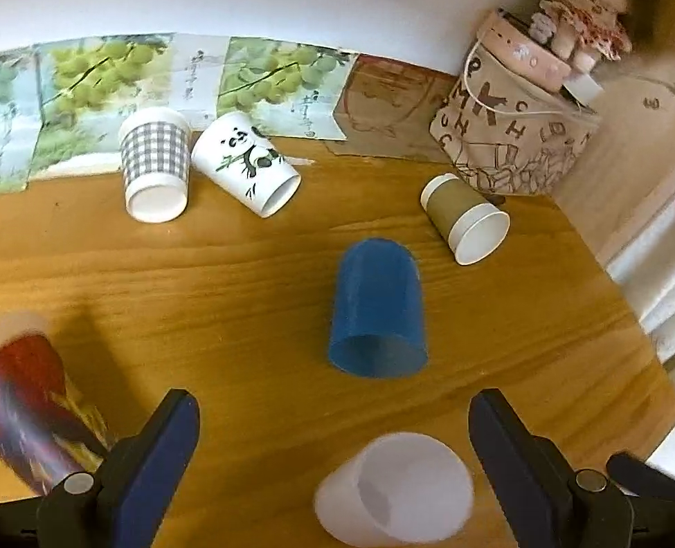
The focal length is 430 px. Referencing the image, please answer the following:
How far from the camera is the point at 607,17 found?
1.261ft

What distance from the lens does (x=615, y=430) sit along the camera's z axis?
0.37 meters

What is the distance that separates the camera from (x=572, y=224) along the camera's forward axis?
592mm

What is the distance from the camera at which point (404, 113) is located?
22.44 inches

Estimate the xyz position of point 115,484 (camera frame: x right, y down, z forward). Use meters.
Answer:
(-0.045, 0.043, 0.070)

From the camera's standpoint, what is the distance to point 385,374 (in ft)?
1.04

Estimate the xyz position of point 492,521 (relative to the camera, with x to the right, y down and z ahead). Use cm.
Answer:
(12.0, 18.9, 27.0)

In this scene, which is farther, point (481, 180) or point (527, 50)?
point (481, 180)

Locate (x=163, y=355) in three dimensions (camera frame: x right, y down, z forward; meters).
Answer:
(-0.121, 0.056, 0.275)

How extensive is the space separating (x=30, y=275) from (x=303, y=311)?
0.23m

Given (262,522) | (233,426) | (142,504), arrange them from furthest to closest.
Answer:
1. (233,426)
2. (262,522)
3. (142,504)

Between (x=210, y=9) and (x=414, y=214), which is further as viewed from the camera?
(x=414, y=214)

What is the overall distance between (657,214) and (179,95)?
2.078ft

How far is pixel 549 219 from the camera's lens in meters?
0.57

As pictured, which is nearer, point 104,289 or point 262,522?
point 262,522

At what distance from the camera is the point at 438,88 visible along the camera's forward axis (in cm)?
55.1

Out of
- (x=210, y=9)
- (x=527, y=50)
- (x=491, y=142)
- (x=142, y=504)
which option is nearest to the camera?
(x=142, y=504)

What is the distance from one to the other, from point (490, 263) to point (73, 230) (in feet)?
1.38

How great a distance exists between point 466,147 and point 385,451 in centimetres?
44.9

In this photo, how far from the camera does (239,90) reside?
452 mm

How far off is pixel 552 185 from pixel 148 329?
59.2cm

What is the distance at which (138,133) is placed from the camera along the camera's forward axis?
316 mm

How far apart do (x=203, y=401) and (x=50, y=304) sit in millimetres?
139
